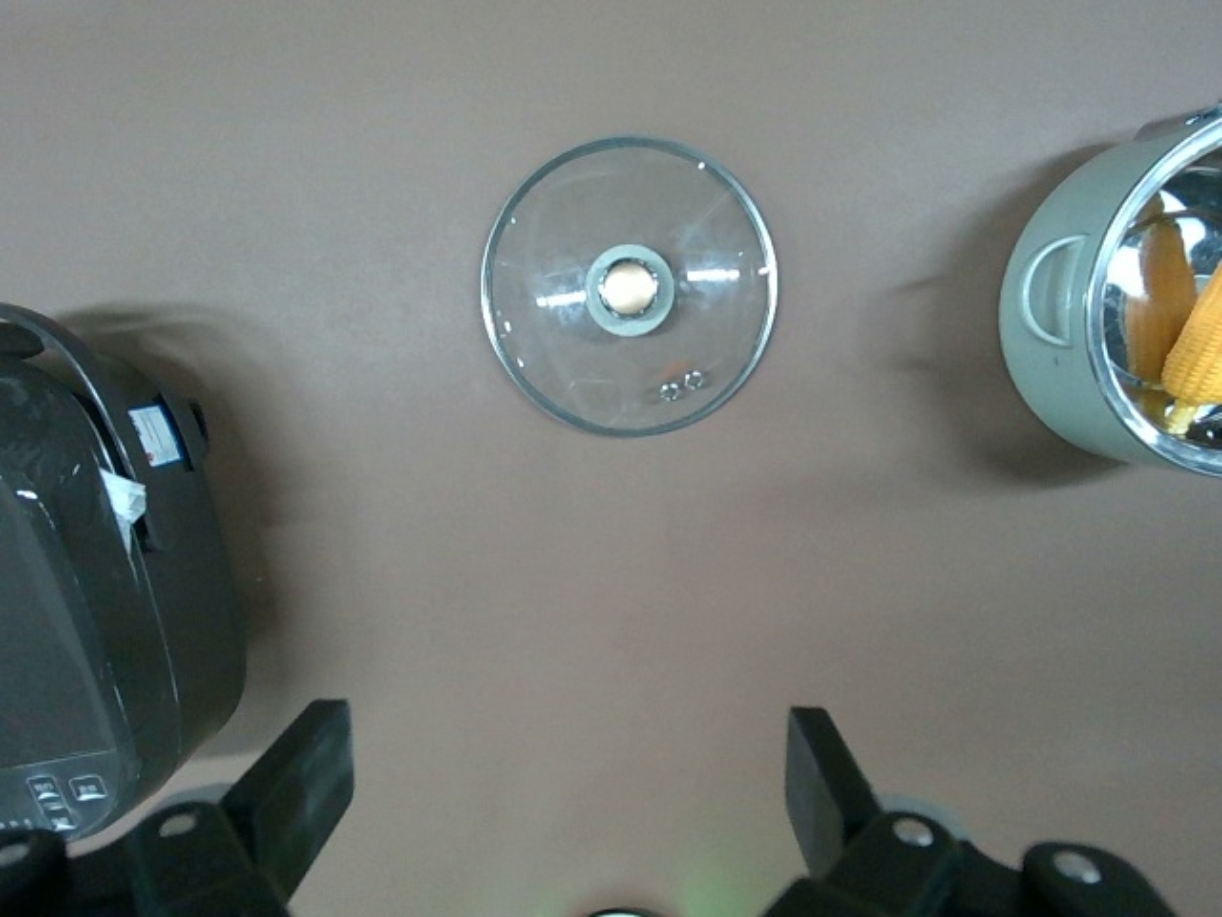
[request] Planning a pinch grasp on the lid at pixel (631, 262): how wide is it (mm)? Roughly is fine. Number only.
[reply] 239
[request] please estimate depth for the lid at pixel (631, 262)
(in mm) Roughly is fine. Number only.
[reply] 576
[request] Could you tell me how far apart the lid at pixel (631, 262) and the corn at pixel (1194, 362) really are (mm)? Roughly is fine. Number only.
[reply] 428
